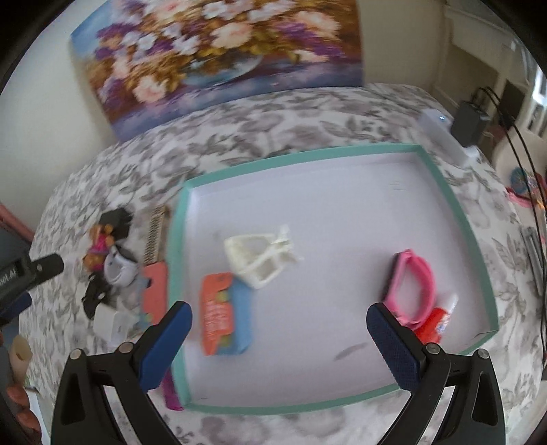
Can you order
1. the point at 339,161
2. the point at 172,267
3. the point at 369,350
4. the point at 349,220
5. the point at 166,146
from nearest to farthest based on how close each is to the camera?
the point at 369,350, the point at 172,267, the point at 349,220, the point at 339,161, the point at 166,146

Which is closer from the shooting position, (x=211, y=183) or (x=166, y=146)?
(x=211, y=183)

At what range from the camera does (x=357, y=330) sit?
0.508 ft

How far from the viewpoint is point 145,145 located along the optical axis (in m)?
0.345

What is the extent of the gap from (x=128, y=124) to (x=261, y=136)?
36.7cm

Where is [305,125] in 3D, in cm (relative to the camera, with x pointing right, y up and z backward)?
(4.3, 17.3, -27.8)

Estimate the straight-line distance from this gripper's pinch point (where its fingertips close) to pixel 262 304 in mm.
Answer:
54

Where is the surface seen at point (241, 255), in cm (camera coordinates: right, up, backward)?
(-2.6, -1.0, -15.1)

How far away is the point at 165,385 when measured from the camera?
0.145 m

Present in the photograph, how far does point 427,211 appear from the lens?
0.188 metres

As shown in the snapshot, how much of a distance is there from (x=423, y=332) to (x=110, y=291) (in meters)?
0.349

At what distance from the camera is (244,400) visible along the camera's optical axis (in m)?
0.142

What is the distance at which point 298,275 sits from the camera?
18.3 cm

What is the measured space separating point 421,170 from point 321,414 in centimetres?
28.4

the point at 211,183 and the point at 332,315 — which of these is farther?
the point at 211,183

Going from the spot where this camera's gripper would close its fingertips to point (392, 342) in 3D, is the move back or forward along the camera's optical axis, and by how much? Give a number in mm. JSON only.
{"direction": "back", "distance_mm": 56}

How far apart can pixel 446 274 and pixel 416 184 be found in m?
0.111

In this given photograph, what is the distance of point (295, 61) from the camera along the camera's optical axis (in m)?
0.290

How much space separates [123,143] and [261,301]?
53.0 cm

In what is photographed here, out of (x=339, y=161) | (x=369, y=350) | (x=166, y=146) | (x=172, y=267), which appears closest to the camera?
(x=369, y=350)

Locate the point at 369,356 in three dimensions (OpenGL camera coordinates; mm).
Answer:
(76, -96, -144)

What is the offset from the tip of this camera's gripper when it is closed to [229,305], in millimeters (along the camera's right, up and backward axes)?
(-39, -15, -31)

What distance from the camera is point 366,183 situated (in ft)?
0.701

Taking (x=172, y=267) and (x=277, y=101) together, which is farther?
(x=277, y=101)

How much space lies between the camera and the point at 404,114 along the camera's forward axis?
271mm

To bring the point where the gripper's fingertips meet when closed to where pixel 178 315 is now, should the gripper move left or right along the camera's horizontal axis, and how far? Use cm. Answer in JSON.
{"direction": "left", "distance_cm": 4.8}
